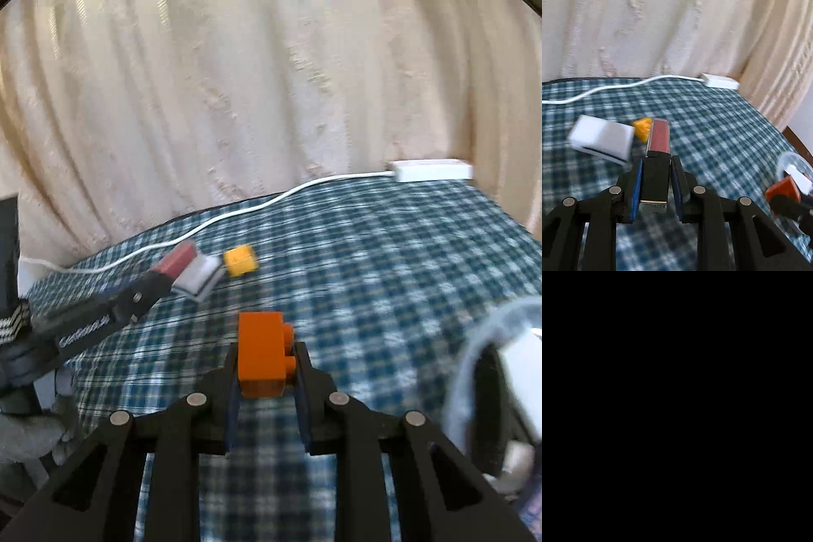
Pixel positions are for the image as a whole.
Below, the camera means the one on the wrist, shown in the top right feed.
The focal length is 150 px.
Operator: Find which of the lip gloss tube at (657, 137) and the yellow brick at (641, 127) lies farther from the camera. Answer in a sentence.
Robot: Given the lip gloss tube at (657, 137) and the yellow brick at (641, 127), the farther one from the lens is the yellow brick.
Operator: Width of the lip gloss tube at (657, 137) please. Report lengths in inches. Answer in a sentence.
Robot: To grasp the lip gloss tube at (657, 137), the gripper must open about 0.8 in.
